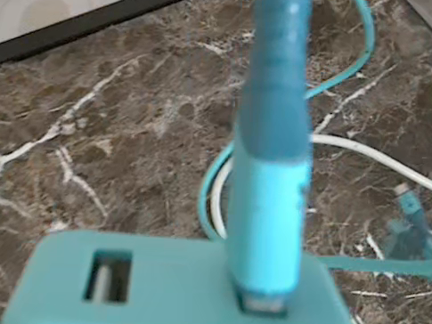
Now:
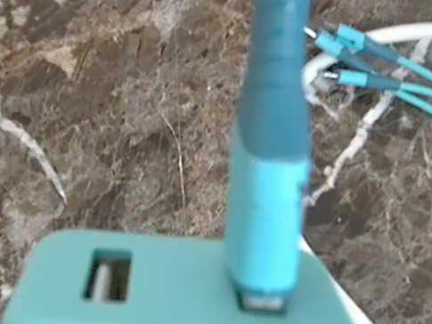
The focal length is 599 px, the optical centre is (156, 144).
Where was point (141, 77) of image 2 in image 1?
[146, 157]
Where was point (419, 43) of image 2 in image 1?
hidden
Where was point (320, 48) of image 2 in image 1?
hidden
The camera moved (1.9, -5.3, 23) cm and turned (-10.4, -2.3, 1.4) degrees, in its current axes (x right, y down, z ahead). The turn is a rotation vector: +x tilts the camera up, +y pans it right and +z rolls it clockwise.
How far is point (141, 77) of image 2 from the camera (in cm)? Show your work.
Same point in image 1: (146, 157)
Lens distortion: small, but non-square pixels can throw off triangulation
Depth by eye: about 27.8 cm
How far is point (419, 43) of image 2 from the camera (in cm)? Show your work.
Same point in image 1: hidden, so can't triangulate
Depth by eye: about 30.5 cm
